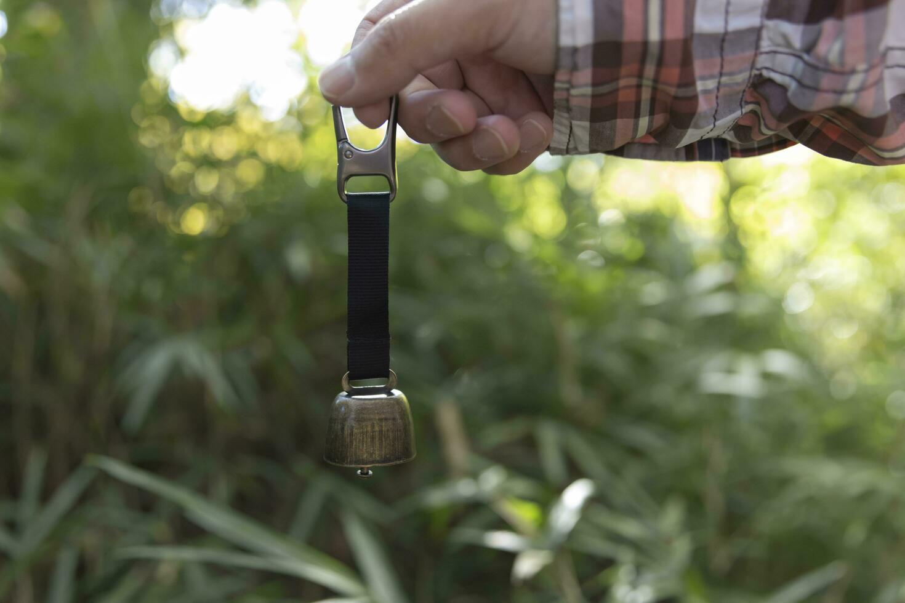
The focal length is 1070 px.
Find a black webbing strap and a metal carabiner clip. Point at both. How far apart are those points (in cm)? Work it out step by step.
Black webbing strap: pixel (369, 287), depth ≈ 38.9 cm
Metal carabiner clip: pixel (366, 157), depth ≈ 38.1 cm
Difference across the image ≈ 4.6 cm
Depth difference = 38.9 - 38.1 = 0.8 cm
Straight-line distance = sqrt(difference across the image^2 + depth difference^2) = sqrt(4.6^2 + 0.8^2) = 4.7 cm
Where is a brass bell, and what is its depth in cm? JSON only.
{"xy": [369, 427], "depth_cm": 39.6}
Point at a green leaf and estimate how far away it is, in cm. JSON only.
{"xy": [238, 529], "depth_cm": 62.2}
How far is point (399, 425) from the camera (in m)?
0.402
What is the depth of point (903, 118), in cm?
36.4
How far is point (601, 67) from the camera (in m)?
0.355
